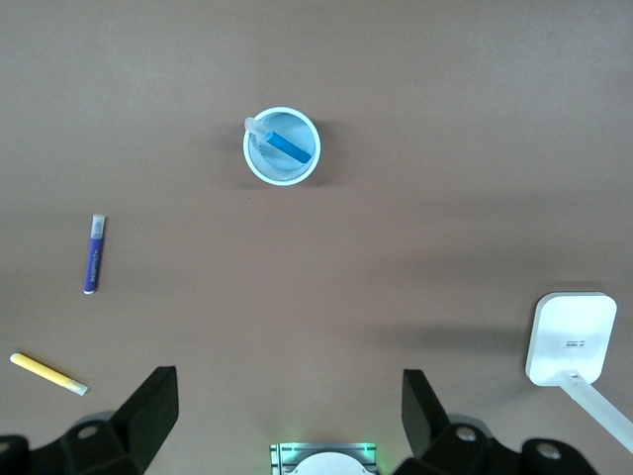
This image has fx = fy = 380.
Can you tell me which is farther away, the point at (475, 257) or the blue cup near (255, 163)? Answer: point at (475, 257)
